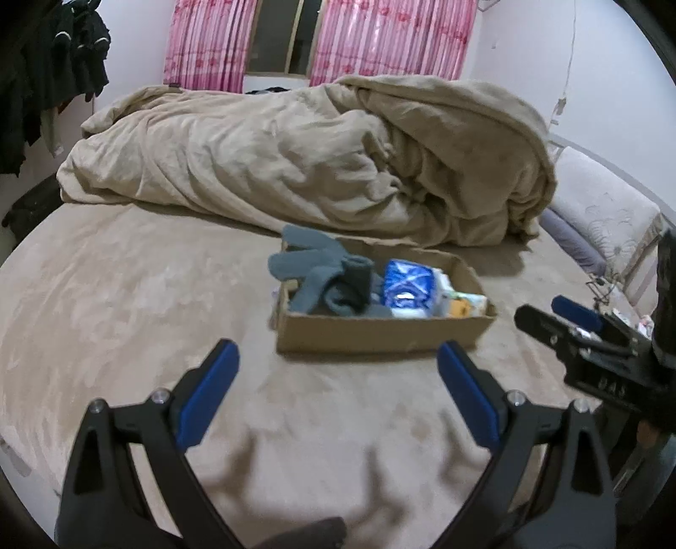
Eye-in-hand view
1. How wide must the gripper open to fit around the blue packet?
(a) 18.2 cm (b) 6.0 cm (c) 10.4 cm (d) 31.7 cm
(b)
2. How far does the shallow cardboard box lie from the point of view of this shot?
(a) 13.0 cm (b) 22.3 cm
(b)
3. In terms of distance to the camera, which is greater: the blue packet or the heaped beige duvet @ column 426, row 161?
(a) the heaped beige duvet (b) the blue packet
(a)
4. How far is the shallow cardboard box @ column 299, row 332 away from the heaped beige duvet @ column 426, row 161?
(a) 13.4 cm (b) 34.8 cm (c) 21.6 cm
(b)
